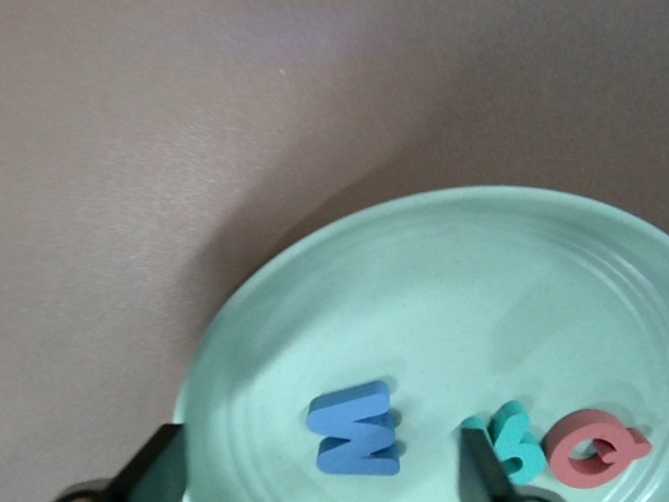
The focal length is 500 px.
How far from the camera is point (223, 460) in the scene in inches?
7.36

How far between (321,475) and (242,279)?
90mm

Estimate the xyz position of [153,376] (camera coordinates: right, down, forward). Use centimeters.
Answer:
(-6.9, 4.8, 19.0)

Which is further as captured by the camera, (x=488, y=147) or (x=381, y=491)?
(x=381, y=491)

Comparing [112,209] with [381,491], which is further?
[381,491]

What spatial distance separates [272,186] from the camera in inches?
6.52

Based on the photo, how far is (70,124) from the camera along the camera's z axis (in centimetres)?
16.1

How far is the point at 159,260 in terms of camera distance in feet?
0.574

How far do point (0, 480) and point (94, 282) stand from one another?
106 millimetres

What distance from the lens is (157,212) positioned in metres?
0.169

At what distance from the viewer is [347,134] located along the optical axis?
0.523ft

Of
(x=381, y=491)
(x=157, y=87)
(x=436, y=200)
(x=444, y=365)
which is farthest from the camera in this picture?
(x=381, y=491)

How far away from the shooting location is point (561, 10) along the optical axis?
0.146 meters

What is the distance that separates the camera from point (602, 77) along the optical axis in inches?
5.97

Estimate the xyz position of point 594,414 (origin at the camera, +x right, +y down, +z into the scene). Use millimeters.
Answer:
(100, 63, 183)

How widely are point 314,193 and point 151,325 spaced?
0.079 meters

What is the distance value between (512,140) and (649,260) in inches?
2.21

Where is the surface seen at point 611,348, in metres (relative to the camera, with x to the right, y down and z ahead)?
(0.102, 0.036, 0.176)

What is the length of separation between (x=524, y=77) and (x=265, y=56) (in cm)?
8.0

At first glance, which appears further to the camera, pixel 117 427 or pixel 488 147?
pixel 117 427

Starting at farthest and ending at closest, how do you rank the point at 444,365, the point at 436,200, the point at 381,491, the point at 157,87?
the point at 381,491, the point at 444,365, the point at 157,87, the point at 436,200

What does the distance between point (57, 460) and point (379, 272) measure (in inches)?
6.14

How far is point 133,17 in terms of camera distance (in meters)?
0.150
